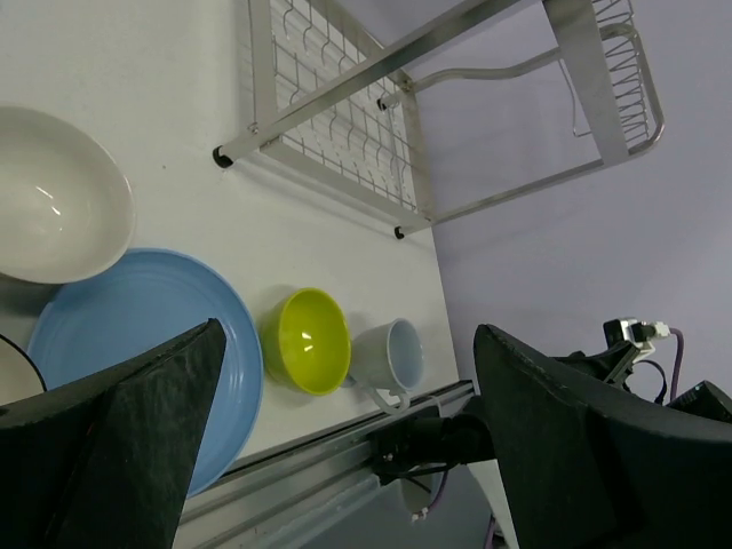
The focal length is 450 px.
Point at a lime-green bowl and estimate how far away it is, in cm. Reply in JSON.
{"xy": [305, 340], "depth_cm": 50.9}
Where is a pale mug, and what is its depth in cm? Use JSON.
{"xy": [387, 360], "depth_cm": 50.4}
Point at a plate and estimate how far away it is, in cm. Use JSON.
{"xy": [105, 319], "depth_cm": 34.6}
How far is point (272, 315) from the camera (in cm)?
44.9
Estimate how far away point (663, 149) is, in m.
0.759
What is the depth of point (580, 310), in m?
0.818
